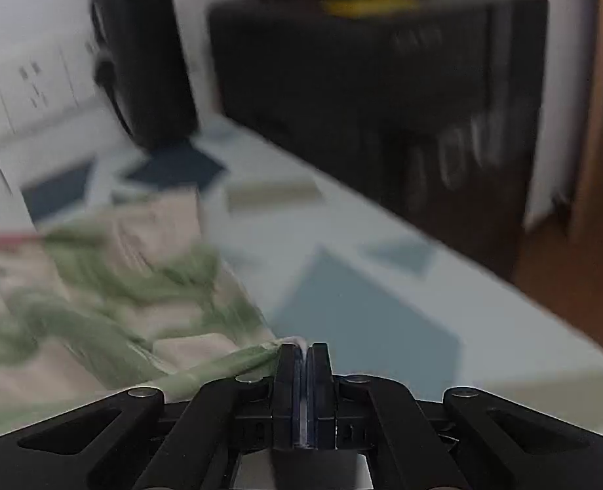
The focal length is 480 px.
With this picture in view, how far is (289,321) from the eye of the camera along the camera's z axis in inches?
12.28

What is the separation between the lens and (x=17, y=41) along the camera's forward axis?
1.499 feet

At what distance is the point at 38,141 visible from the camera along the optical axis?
20.72 inches

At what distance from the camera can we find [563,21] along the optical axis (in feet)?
3.39

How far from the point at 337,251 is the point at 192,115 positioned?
0.28 meters

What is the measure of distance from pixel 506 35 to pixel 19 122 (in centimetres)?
55.9

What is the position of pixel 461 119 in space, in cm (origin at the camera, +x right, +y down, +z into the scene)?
(16.1, -12.6, 46.6)

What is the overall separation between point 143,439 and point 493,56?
493mm

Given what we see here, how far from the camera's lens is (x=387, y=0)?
421mm

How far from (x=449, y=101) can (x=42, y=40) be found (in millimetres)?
453

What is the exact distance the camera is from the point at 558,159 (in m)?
1.30

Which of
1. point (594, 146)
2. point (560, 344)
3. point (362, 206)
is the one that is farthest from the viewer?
point (594, 146)

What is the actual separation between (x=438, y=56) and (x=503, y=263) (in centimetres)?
39.1

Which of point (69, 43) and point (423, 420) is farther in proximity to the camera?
point (69, 43)

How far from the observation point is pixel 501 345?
0.894 feet

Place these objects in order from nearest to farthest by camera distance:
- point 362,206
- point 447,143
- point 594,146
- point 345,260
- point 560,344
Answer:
point 560,344, point 345,260, point 362,206, point 447,143, point 594,146

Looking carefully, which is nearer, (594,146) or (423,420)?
(423,420)

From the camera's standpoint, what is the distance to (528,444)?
0.07 metres

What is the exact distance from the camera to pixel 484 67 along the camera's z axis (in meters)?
0.45

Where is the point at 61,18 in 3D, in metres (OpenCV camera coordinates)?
(-0.277, -0.261, 0.474)

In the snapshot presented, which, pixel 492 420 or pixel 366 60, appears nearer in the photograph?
pixel 492 420

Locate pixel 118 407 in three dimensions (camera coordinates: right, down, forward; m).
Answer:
(-0.033, 0.029, 0.081)

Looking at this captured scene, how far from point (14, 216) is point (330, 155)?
0.35 m
